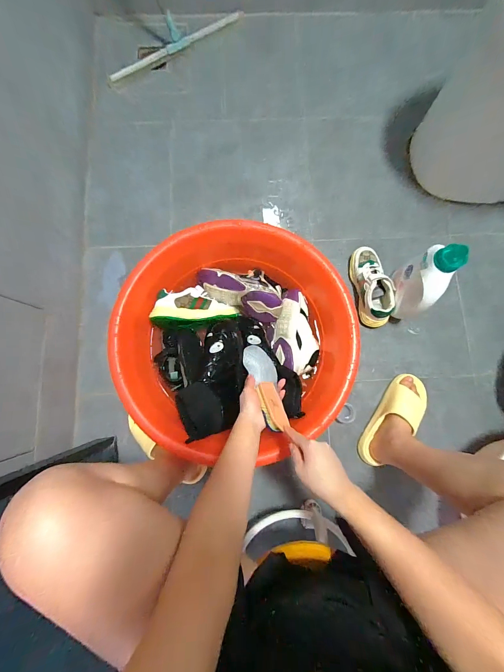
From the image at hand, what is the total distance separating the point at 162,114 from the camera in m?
0.825

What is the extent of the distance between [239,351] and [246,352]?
0.057ft

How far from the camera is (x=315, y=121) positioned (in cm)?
83.8

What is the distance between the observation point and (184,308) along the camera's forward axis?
64.4 centimetres

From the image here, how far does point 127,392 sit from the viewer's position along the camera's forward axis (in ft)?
1.860

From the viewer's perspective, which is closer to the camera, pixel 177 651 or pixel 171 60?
pixel 177 651

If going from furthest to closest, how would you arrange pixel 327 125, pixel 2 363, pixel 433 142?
pixel 327 125 > pixel 433 142 > pixel 2 363

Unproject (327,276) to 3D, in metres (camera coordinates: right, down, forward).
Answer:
(0.167, -0.132, 0.628)

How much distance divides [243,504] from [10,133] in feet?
2.650

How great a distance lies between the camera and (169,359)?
67.6 centimetres

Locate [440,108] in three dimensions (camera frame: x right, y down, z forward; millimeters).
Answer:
(477, -575, 712)

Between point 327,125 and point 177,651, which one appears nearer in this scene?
point 177,651

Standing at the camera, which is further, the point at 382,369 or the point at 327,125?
the point at 327,125

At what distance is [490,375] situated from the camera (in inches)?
30.10

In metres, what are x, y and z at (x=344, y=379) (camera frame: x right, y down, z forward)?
(0.194, 0.092, 0.590)

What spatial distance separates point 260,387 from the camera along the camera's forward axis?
1.875 feet

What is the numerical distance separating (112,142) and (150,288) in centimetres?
49.8

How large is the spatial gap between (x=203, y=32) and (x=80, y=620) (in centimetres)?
133.8

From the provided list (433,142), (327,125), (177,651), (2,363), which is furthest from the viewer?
(327,125)

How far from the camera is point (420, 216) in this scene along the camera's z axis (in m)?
0.825

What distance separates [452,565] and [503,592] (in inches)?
2.09

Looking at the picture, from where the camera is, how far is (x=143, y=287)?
606mm

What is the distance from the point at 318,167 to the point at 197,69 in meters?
0.476
